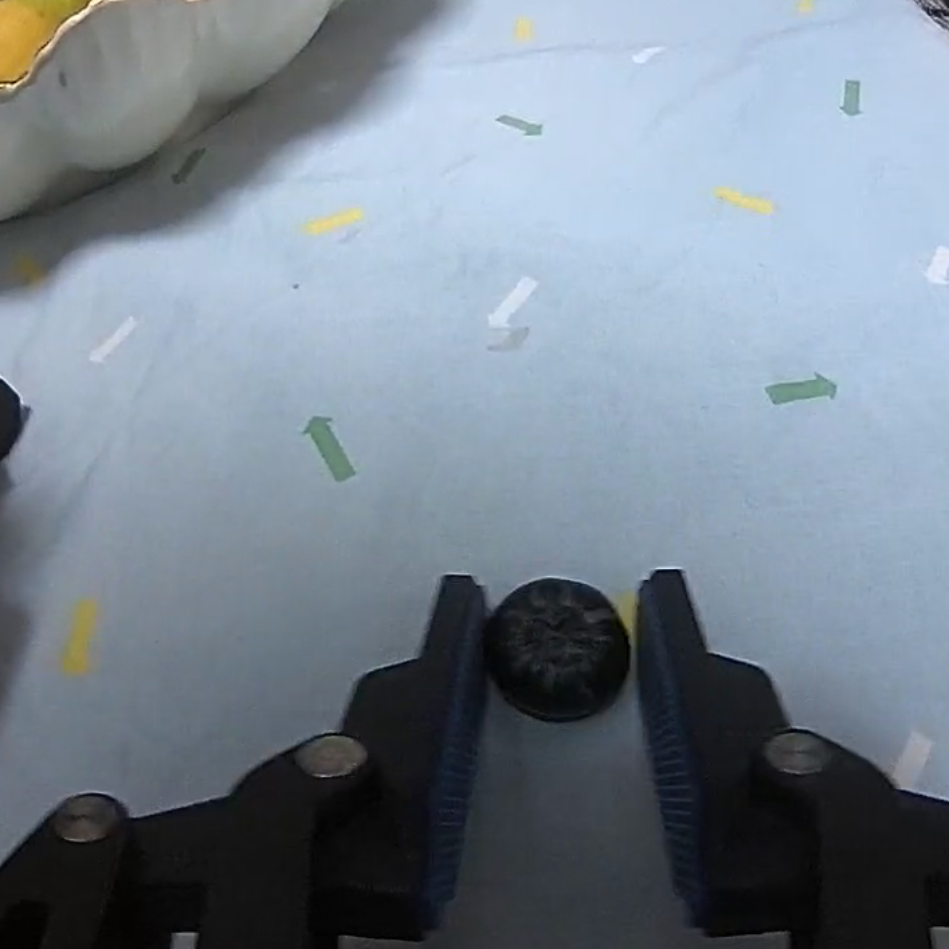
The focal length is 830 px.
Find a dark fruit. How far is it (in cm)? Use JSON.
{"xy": [557, 648], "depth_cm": 11.3}
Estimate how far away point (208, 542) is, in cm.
14.0
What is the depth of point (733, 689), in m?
0.094
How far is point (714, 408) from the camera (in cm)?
15.1
